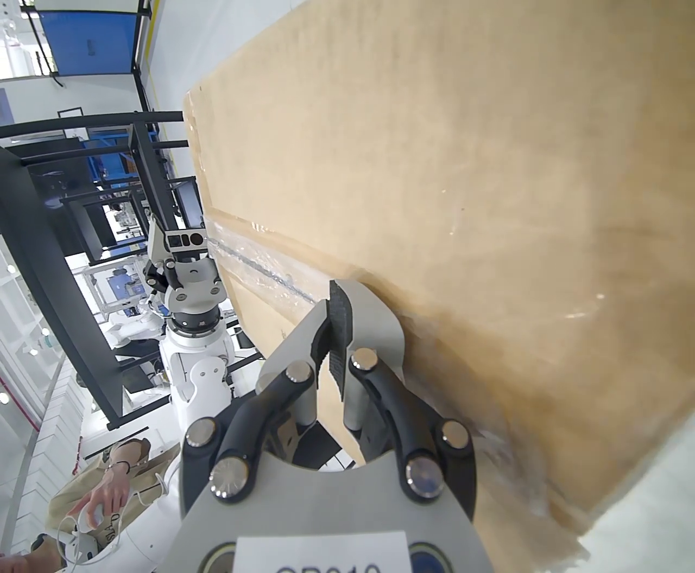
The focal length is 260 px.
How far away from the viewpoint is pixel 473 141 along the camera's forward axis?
0.082 meters

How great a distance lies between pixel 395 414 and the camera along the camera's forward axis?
0.070 m

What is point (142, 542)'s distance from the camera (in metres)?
0.393

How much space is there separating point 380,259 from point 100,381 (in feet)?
2.992

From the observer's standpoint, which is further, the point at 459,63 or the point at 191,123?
the point at 191,123

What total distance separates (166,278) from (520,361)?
0.325 m

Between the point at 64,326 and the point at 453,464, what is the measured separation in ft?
2.850

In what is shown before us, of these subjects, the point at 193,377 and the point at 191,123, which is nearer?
the point at 191,123

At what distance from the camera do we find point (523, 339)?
0.296 ft

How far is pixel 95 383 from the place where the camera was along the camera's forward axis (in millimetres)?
650

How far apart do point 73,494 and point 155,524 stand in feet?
1.962

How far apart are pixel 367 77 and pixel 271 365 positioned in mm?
115

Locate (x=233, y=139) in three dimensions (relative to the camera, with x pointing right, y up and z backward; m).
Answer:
(-0.079, 0.106, -0.194)

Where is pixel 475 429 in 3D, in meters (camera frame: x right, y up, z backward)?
(0.063, -0.068, -0.117)

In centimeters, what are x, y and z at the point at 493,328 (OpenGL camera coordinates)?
(5.8, -1.8, -9.7)

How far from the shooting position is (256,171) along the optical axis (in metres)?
0.185

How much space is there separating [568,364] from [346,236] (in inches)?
4.16

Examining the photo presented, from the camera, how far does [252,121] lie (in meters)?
0.168

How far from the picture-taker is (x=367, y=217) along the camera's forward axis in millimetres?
126

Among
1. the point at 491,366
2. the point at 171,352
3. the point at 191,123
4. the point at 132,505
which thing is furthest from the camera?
the point at 132,505

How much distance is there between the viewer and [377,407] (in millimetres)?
76

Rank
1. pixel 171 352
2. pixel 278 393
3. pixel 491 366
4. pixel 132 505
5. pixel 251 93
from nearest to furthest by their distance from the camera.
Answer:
pixel 278 393 < pixel 491 366 < pixel 251 93 < pixel 171 352 < pixel 132 505

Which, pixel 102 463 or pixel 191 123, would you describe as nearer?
pixel 191 123
